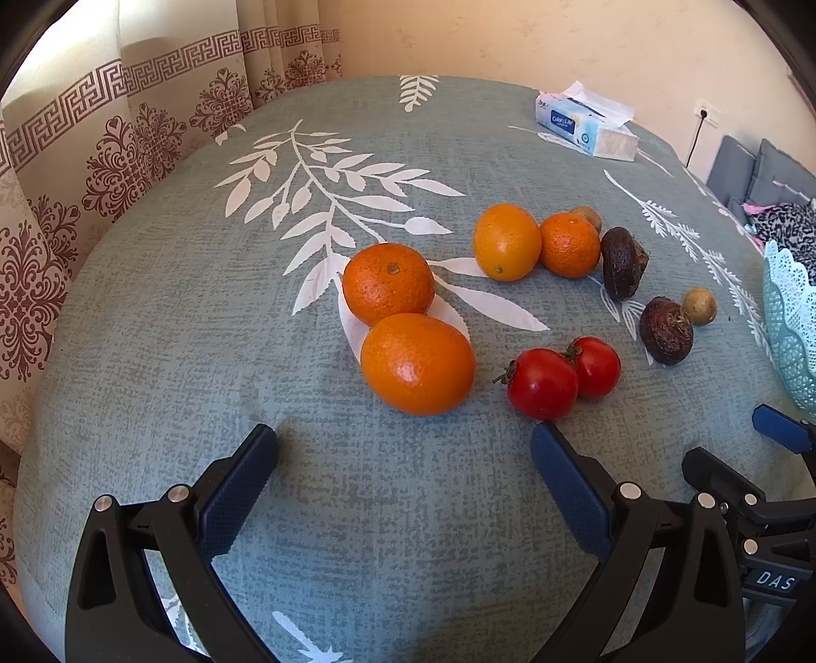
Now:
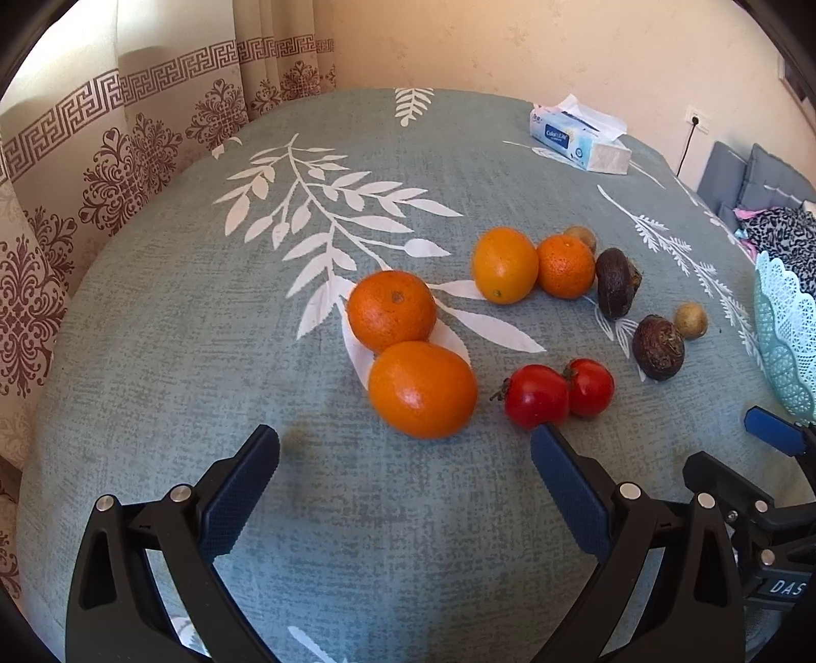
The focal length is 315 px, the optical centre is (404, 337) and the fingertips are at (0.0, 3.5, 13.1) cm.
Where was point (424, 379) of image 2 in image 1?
[419, 351]
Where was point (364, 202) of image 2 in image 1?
[365, 183]
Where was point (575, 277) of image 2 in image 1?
[580, 255]
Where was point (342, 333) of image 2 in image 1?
[338, 308]
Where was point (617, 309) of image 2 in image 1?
[623, 289]
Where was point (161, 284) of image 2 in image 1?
[161, 265]
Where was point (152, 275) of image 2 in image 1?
[153, 257]
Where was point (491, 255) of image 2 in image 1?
[493, 230]
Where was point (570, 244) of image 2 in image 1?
[575, 221]
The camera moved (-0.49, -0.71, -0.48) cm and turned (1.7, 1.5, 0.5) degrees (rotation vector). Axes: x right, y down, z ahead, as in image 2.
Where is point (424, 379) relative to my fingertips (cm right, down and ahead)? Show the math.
Same point in image 1: (419, 351)
Lens distortion: small
Corrected for the turn = (419, 351) rotated by (-1.7, -1.5, -0.5) degrees = (411, 360)
Parallax in y = 360 - 379 = -19 px
Pixels from centre = 360 - 337 = 23 px
Depth = (focal length × move down - pixels from centre × move ahead) / parallax = (315 × (-0.71) - 23 × (-0.48)) / (-19) = (-223.65 - (-11.04)) / (-19) = -212.61 / (-19) = 11.2 cm
Right of the camera = (x - centre x) × depth / focal length = (424 - 404) × 11.2 / 315 = 0.7 cm
Down from the camera = (y - centre y) × depth / focal length = (379 - 337) × 11.2 / 315 = 1.5 cm
From the fingertips = (right, down, depth) - fingertips = (0.7, 1.5, 11.2) - (0.0, 3.5, 13.1) = (0.7, -2.0, -1.9) cm
Between the fingers? no
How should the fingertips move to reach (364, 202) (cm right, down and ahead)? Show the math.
Same point in image 1: (365, 183)
Lens distortion: small
Corrected for the turn = (365, 183) rotated by (-1.7, -1.5, -0.5) degrees = (356, 194)
Parallax in x = 356 - 364 = -8 px, too small to triangulate
Depth ≈ 22.5 cm
Right of the camera ≈ -3.1 cm
Down from the camera ≈ -10.3 cm
From the fingertips = (right, down, depth) - fingertips = (-3.1, -10.3, 22.5) - (0.0, 3.5, 13.1) = (-3.1, -13.8, 9.4) cm
Between the fingers? no
